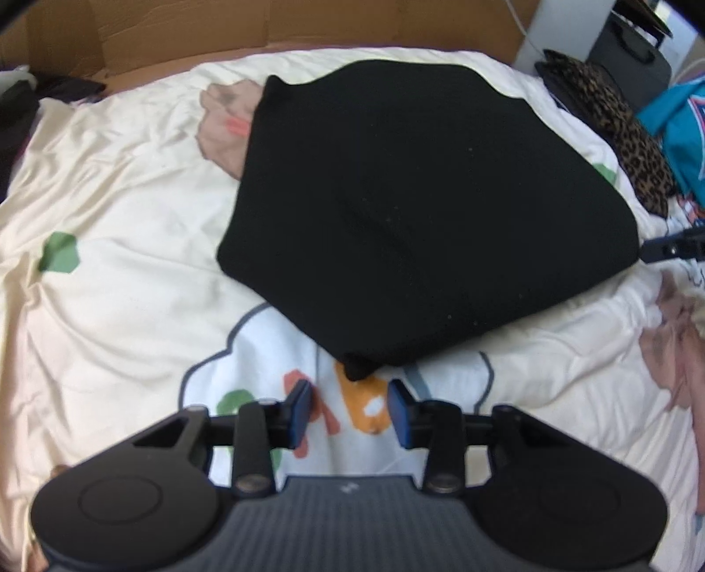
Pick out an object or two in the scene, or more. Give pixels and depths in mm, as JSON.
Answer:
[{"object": "printed bedsheet", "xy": [110, 307], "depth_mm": 164}, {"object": "folded black garment", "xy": [418, 211], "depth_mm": 186}]

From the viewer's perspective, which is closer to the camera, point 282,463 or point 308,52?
point 282,463

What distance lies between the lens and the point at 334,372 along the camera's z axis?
6.53 inches

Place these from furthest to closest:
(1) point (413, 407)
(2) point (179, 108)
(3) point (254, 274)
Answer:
(2) point (179, 108)
(3) point (254, 274)
(1) point (413, 407)

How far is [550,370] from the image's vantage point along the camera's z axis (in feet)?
0.57

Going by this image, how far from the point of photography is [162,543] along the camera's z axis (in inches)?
1.44

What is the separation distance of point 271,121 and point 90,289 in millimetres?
186

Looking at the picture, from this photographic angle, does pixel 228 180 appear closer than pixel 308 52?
Yes

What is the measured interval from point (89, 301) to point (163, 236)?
0.07 meters

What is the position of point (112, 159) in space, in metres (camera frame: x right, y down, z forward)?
(-0.217, -0.136, 0.213)

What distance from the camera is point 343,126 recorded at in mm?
217

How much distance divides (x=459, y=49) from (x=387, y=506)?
63.1cm

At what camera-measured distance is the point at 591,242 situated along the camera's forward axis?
0.660 feet

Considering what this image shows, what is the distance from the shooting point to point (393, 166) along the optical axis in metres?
0.20

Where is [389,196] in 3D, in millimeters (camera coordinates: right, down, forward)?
(25, -69, 190)

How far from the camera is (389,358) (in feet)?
0.51

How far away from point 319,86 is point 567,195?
237 mm

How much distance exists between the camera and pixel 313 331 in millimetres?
160
